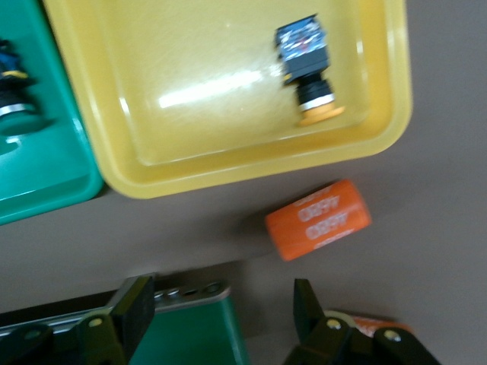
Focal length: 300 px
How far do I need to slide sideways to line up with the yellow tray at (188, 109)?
left by 1.6 inches
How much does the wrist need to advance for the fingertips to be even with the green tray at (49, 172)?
around 5.1 inches
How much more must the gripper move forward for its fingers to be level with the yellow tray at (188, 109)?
around 4.7 inches
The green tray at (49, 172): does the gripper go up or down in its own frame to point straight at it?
up
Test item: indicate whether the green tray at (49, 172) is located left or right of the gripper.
left
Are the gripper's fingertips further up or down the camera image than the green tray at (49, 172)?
down
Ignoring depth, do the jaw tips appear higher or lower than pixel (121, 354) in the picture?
higher
